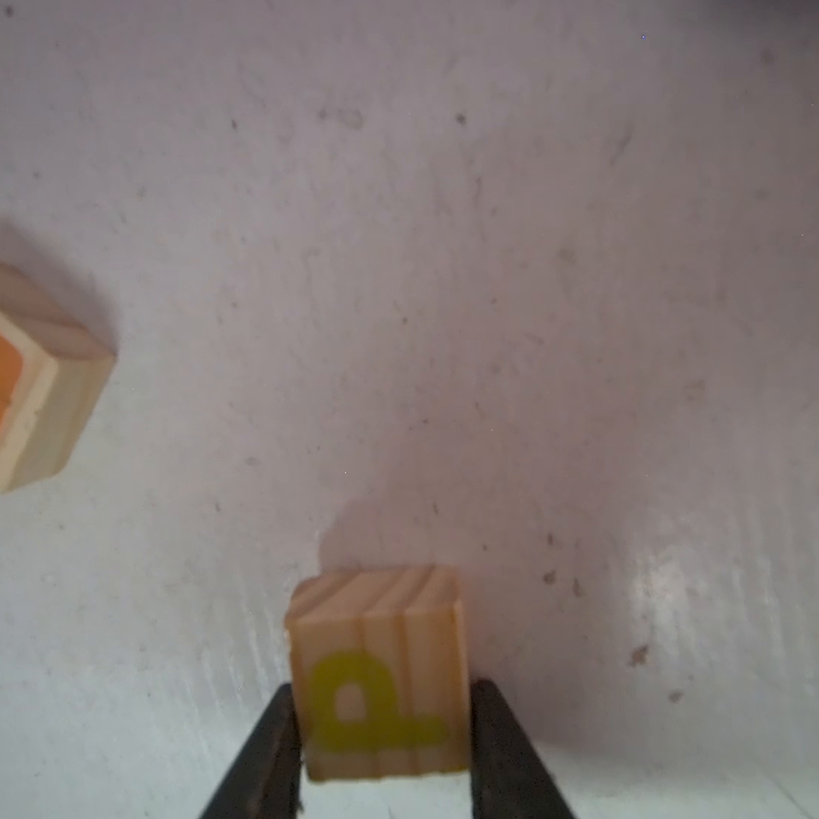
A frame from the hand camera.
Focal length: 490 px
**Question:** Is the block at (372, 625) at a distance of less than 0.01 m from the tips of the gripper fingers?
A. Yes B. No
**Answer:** B. No

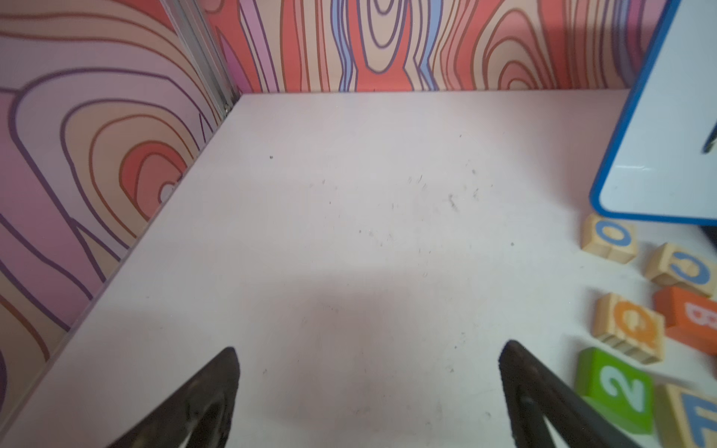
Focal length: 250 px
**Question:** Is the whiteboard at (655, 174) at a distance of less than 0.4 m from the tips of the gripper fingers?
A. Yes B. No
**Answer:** A. Yes

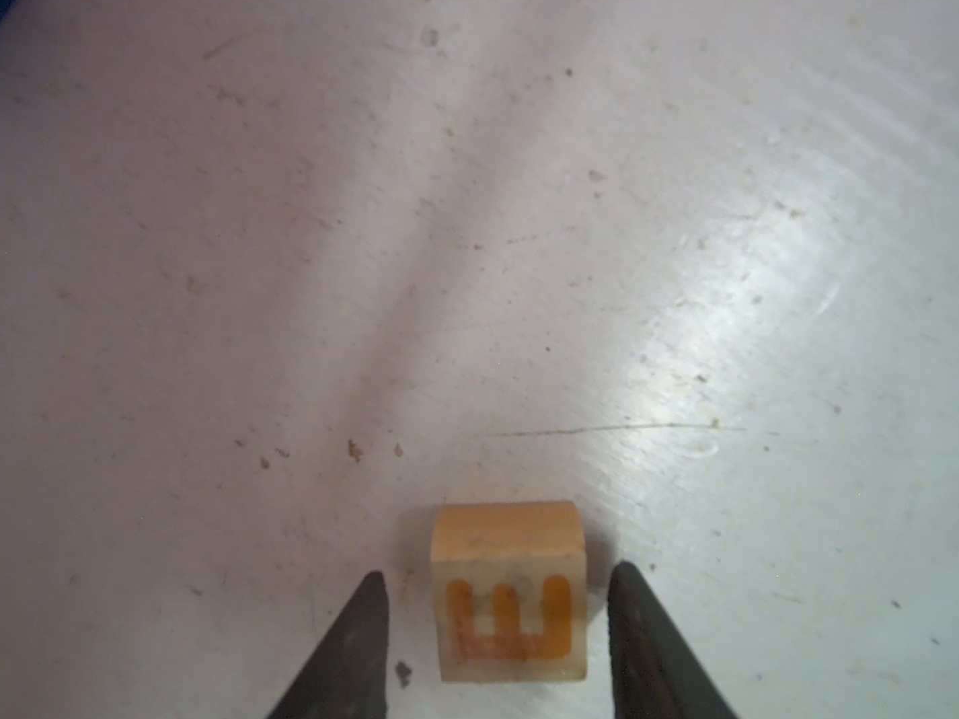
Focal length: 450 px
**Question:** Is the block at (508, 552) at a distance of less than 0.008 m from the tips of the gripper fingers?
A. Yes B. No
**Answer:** B. No

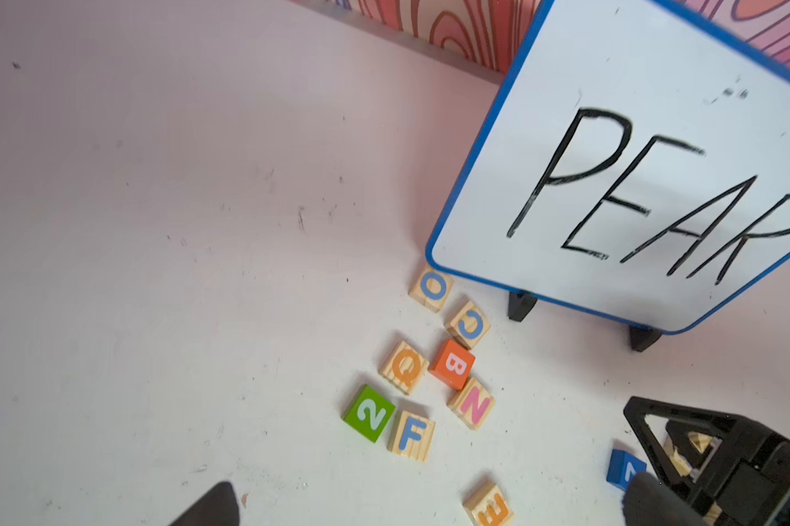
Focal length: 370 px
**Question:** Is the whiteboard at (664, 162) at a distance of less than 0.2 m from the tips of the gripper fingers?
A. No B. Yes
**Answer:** A. No

